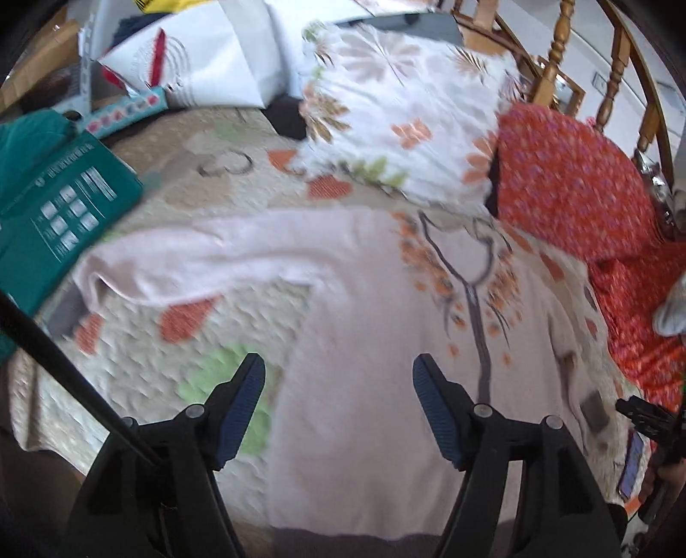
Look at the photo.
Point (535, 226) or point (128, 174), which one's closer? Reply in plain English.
Point (128, 174) is closest.

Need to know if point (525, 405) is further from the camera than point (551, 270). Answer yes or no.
no

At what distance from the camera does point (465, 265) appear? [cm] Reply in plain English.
Maybe 41.4 cm.

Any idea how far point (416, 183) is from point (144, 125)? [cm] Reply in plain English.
Roughly 57.5 cm.

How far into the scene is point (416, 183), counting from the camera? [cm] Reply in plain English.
Roughly 47.9 cm.

